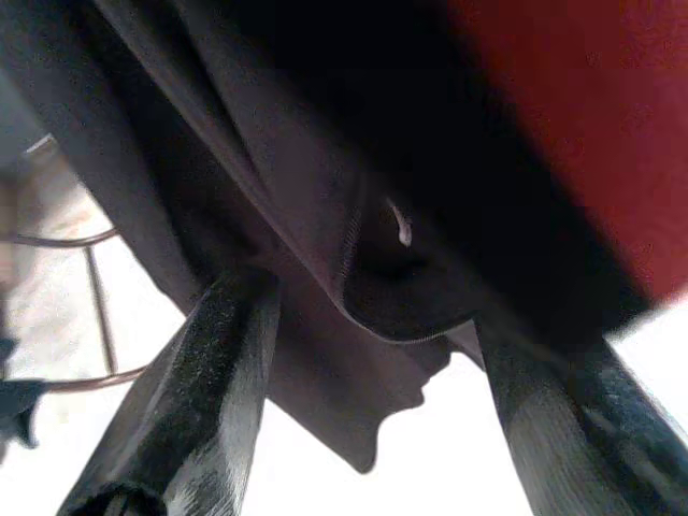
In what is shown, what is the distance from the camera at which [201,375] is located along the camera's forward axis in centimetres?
6.1

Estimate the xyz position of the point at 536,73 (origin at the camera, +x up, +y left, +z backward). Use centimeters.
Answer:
(3.5, -3.6, -8.3)

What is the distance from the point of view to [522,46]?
0.082 m

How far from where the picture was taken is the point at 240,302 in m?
0.076

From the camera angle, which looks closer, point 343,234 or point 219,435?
point 219,435

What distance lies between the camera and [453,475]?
0.616m

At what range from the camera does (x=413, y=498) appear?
0.625 metres

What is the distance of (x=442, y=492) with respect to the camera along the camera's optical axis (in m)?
0.614

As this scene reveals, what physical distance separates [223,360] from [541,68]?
0.256 ft

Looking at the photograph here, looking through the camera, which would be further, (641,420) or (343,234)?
(343,234)

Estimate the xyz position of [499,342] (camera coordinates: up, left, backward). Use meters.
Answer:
(-0.017, -0.029, -0.084)

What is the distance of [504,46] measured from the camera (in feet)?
0.268

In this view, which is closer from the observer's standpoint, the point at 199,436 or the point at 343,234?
the point at 199,436

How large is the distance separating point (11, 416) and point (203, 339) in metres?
0.526

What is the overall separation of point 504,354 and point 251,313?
0.157ft

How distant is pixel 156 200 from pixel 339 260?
0.053 metres

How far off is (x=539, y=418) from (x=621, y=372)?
0.56 inches

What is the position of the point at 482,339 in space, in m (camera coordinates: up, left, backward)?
(-0.017, -0.027, -0.089)

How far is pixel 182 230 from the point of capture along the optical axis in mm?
115

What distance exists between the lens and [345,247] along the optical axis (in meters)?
0.091
